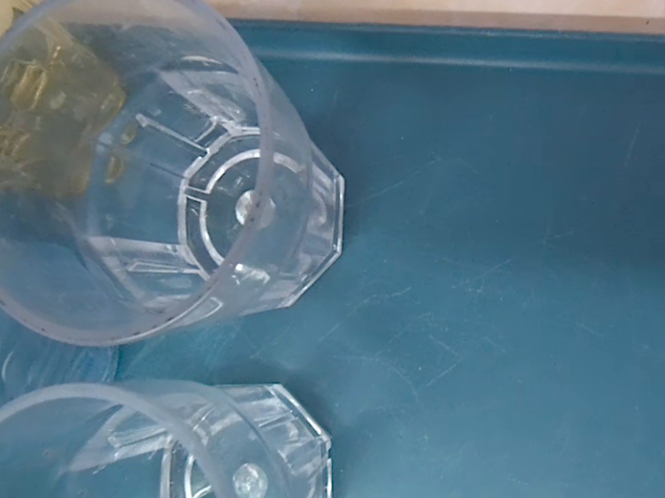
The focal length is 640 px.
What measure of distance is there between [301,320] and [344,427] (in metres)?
0.040

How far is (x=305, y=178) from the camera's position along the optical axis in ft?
0.656

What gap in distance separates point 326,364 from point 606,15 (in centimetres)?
15.9

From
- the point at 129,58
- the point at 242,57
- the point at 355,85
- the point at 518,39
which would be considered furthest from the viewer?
the point at 355,85

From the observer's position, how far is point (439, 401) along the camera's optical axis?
228 mm

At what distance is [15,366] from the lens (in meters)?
0.228

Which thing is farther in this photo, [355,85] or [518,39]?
[355,85]

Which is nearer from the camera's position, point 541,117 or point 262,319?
point 541,117

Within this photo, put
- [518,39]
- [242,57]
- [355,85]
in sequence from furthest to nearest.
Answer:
[355,85]
[518,39]
[242,57]

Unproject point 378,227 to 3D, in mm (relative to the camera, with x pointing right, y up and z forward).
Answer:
(19, 7, 242)

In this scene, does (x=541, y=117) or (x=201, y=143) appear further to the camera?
(x=201, y=143)

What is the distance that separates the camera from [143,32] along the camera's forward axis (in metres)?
0.191

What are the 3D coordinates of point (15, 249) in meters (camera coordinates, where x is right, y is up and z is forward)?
(-0.082, 0.000, 0.192)

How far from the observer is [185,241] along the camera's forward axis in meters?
0.261

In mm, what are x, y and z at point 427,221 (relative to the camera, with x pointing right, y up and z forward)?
(36, 10, 236)

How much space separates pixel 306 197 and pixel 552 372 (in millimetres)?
102

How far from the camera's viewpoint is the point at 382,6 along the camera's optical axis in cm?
25.4

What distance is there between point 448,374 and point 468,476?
0.113ft

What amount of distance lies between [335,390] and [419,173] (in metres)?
0.081

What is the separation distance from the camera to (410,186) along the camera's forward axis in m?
0.239

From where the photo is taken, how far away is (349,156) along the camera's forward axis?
24.8 centimetres

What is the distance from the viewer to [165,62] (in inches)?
8.14

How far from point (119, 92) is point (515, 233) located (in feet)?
0.442
